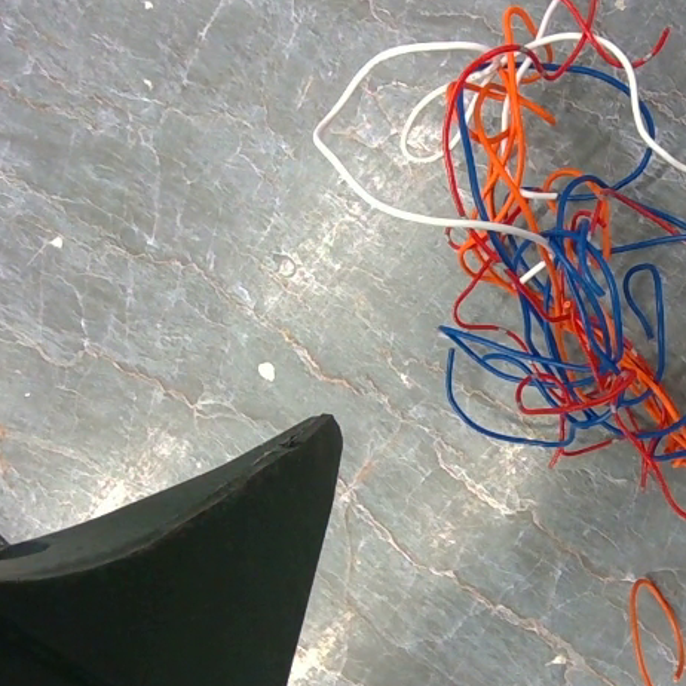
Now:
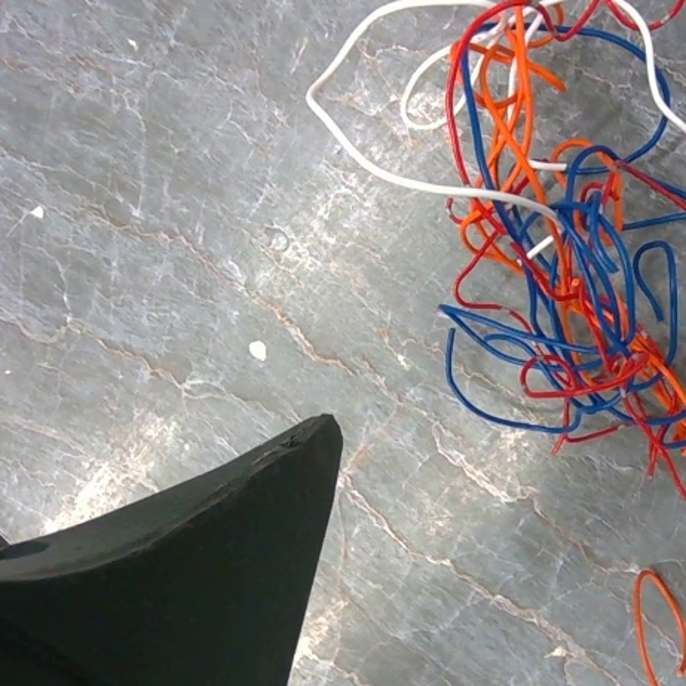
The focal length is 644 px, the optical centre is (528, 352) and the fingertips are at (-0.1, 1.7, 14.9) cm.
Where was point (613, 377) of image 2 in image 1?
[605, 393]
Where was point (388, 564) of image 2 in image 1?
[393, 576]
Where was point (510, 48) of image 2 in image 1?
[502, 85]
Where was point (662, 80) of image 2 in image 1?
[647, 113]
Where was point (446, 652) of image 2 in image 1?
[450, 662]
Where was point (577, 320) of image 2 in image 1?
[571, 340]
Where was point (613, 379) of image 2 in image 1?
[605, 395]
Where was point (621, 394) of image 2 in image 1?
[612, 409]
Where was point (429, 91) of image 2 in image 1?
[428, 124]
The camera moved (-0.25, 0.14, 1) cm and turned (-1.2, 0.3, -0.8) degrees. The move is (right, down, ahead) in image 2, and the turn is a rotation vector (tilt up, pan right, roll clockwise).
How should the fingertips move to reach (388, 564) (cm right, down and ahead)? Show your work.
Same point in image 1: (393, 576)
Lens distortion: small
With the camera's turn undone = (393, 576) rotated by (1.2, -0.3, 0.8) degrees = (387, 559)
Shift in y = 559 - 564 = -5 px, too small to triangulate
Estimated depth ≈ 24.4 cm
Right of the camera = (x - centre x) * depth / focal length = (388 - 528) * 24.4 / 644 = -5.3 cm
Down from the camera = (y - centre y) * depth / focal length = (564 - 352) * 24.4 / 644 = 8.0 cm
From the fingertips = (right, down, depth) - fingertips = (-5.3, 8.0, 24.4) - (-0.1, 1.7, 14.9) = (-5.2, 6.3, 9.5) cm
Would closing now pinch that exact spot? no
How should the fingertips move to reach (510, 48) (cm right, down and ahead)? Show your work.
Same point in image 1: (502, 85)
Lens distortion: small
With the camera's turn undone = (502, 85) rotated by (1.2, -0.3, 0.8) degrees = (502, 69)
Shift in y = 69 - 48 = 21 px
Pixels from centre = 69 - 352 = -283 px
Depth = (focal length * move down - pixels from centre * move ahead) / shift = (644 * 0.14 - (-283) * 1) / 21 = (90.16 - (-283)) / 21 = 373.16 / 21 = 17.8 cm
Right of the camera = (x - centre x) * depth / focal length = (510 - 528) * 17.8 / 644 = -0.5 cm
Down from the camera = (y - centre y) * depth / focal length = (48 - 352) * 17.8 / 644 = -8.4 cm
From the fingertips = (right, down, depth) - fingertips = (-0.5, -8.4, 17.8) - (-0.1, 1.7, 14.9) = (-0.4, -10.1, 2.9) cm
Would closing now pinch that exact spot? no
